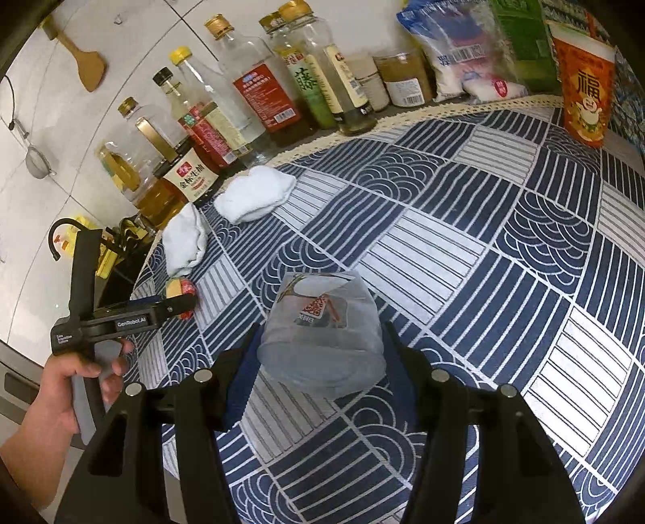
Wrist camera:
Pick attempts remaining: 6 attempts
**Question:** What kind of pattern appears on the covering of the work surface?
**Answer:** Patchwork of stripes and wave-like arcs

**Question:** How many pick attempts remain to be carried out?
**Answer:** There are 6 attempts remaining.

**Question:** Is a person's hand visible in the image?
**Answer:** Yes, a person's hand is visible at the left side of the image.

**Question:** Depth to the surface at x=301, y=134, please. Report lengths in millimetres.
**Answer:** 347

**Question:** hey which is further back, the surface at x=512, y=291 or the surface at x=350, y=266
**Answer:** surface at x=350, y=266

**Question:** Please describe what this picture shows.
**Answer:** A black gripper is positioned around a translucent plastic container on a patterned blue and white surface, with bottles and jars lined up along the far edge and a hand holding a black device at the left.

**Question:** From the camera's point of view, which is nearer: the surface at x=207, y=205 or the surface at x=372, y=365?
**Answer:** surface at x=372, y=365

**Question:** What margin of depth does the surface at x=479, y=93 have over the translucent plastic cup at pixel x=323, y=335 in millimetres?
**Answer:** 118

